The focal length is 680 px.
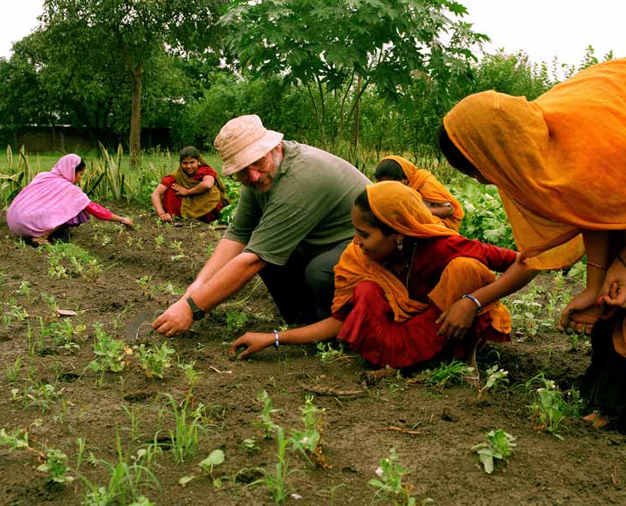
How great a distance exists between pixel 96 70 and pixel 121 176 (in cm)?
1319

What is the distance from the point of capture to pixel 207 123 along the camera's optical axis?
2184 cm

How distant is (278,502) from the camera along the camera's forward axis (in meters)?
1.96

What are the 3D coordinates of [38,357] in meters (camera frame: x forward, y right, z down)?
(3.23, -1.29, 0.49)

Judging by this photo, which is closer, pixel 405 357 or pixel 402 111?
pixel 405 357

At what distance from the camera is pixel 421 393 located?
2.79 m

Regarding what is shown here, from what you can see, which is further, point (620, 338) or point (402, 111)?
point (402, 111)

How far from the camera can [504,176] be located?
7.40 ft

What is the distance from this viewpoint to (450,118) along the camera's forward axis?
2.28 m

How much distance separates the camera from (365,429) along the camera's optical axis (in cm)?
246

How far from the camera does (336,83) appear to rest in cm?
806

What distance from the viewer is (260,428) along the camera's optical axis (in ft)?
7.97

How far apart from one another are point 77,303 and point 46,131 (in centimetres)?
2763

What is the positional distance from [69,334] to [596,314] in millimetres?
2414

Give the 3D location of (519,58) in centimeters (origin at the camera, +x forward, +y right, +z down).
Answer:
(1055, 321, -303)

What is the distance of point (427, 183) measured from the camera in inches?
187

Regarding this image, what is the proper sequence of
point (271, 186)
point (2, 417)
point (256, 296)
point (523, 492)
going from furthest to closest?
point (256, 296) > point (271, 186) > point (2, 417) > point (523, 492)

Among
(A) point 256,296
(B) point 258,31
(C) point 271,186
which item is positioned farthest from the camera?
(B) point 258,31

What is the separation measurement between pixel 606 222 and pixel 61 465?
6.09ft

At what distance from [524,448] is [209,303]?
161cm

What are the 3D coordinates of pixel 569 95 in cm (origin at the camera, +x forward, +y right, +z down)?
(223, 84, -52)

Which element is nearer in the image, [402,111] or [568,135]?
[568,135]

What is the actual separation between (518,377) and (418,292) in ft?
1.90
